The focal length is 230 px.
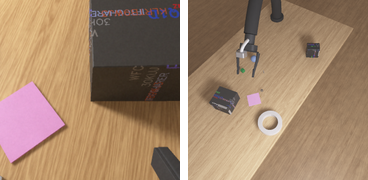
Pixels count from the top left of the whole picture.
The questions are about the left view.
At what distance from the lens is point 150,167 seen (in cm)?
21.5

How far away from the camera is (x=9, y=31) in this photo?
0.935 feet

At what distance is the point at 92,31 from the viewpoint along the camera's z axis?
0.657 feet

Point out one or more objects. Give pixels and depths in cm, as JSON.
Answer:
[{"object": "tile", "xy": [22, 121], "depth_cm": 22.7}, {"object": "box", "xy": [150, 41], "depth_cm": 19.6}]

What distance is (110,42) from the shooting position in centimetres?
19.5

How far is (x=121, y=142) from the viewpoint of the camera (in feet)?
0.734

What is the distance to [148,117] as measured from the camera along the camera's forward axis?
0.237m

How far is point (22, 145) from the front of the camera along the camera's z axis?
0.216 meters
